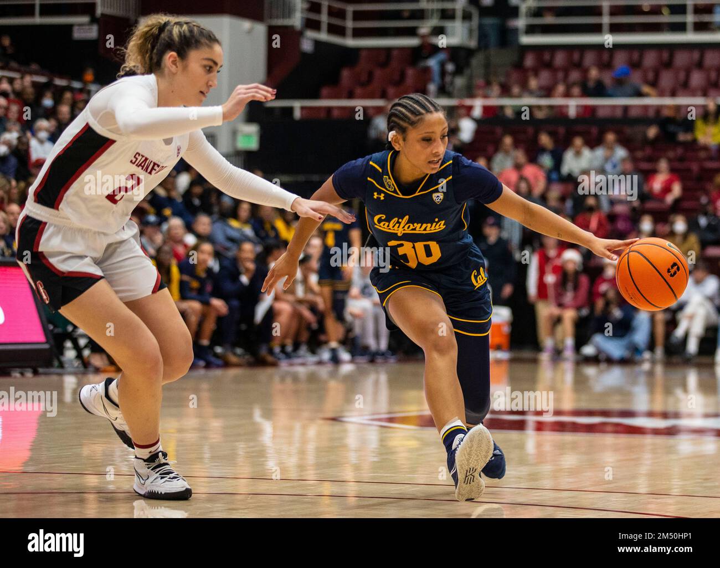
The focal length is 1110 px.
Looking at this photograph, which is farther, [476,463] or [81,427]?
[81,427]

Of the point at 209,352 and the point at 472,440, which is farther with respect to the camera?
the point at 209,352

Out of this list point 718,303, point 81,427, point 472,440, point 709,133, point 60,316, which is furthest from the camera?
point 709,133

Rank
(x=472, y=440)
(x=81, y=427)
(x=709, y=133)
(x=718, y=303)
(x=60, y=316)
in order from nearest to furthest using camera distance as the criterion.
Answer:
(x=472, y=440), (x=81, y=427), (x=60, y=316), (x=718, y=303), (x=709, y=133)

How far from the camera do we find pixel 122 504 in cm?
431

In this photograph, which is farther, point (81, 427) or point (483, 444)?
point (81, 427)

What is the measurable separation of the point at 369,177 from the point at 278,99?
17.2 meters

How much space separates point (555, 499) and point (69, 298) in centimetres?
212

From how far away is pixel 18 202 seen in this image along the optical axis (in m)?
11.1

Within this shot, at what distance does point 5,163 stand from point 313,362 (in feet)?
14.3

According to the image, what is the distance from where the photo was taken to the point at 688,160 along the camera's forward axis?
18.9 meters

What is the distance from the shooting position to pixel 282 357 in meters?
13.5

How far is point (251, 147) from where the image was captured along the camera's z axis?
2023 centimetres

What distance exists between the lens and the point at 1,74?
1443cm

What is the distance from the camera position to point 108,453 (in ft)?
19.0

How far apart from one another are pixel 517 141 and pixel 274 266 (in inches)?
589

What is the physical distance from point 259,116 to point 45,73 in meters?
4.48

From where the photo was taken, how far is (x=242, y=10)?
20.5m

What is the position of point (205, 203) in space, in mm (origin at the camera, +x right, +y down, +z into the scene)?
(-2082, -1080, 14914)

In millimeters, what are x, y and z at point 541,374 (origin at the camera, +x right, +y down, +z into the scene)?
(2031, 1017, 12414)

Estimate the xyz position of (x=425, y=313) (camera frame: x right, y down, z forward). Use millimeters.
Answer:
(281, 129, 4789)

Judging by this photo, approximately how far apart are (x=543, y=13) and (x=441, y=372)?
20.3 meters

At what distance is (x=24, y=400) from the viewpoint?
8211 millimetres
